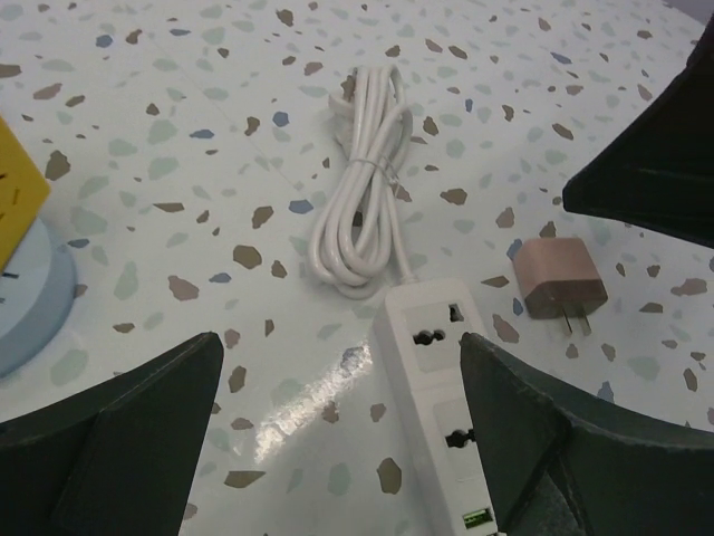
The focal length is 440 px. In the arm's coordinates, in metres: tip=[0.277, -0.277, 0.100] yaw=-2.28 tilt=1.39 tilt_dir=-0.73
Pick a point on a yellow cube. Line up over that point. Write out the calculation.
Yellow cube: pixel (23, 184)
Where the gripper would land: (329, 409)
Offset right in the picture: about -0.153 m
Offset up in the picture: about 0.089 m
Picture right, in the arm's axes = (cos(yaw), sin(yaw)) = (cos(-2.28), sin(-2.28)) = (-0.651, -0.759)
Picture up, in the arm's axes = (-sin(yaw), cos(yaw)) = (0.759, -0.651)
Move = offset right * picture right + offset up * picture up = -0.153 * (-0.651, -0.759) + 0.089 * (0.759, -0.651) = (0.167, 0.058) m
New position = tip + move = (0.277, -0.277) + (0.167, 0.058) = (0.444, -0.219) m
Length of the move = sqrt(0.167^2 + 0.058^2) = 0.177 m
Lined up before the move (within 0.02 m)? 0.177 >= 0.02, so no
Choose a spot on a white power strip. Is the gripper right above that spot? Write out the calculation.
White power strip: pixel (422, 318)
Where the gripper would land: (329, 409)
Offset right in the picture: about 0.045 m
Offset up in the picture: about 0.040 m
Picture right, in the arm's axes = (cos(yaw), sin(yaw)) = (cos(-2.28), sin(-2.28)) = (-0.651, -0.759)
Picture up, in the arm's axes = (-sin(yaw), cos(yaw)) = (0.759, -0.651)
Move = offset right * picture right + offset up * picture up = 0.045 * (-0.651, -0.759) + 0.040 * (0.759, -0.651) = (0.001, -0.060) m
New position = tip + move = (0.277, -0.277) + (0.001, -0.060) = (0.278, -0.337) m
Length of the move = sqrt(0.001^2 + (-0.060)^2) = 0.060 m
Lined up (within 0.02 m)? 0.060 >= 0.02, so no
